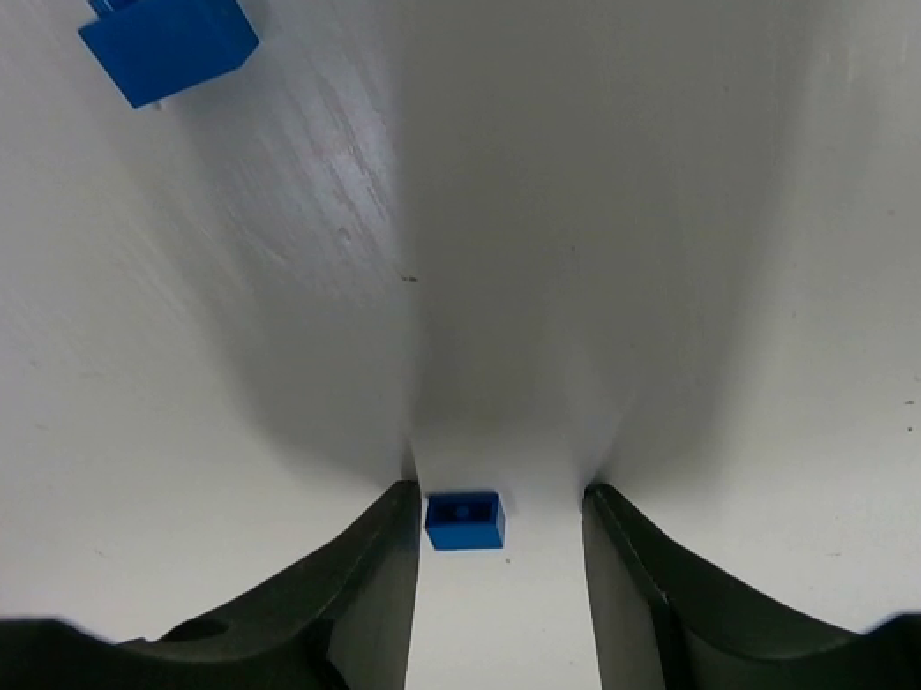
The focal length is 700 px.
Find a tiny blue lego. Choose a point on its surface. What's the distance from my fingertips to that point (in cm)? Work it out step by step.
Where the fingertips would meet: pixel (499, 496), depth ≈ 14.9 cm
Tiny blue lego: pixel (164, 41), depth ≈ 7.8 cm
Forward = object depth - fingertip depth = 7.8 - 14.9 = -7.1 cm
Right of the fingertips ≈ -3.7 cm
Down from the fingertips ≈ -6.2 cm
Total distance = √(forward² + right² + down²) = √((-7.1)² + (-3.7)² + (-6.2)²) = 10.1 cm
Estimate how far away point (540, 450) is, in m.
0.137
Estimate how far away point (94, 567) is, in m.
0.185
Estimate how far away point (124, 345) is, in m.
0.122
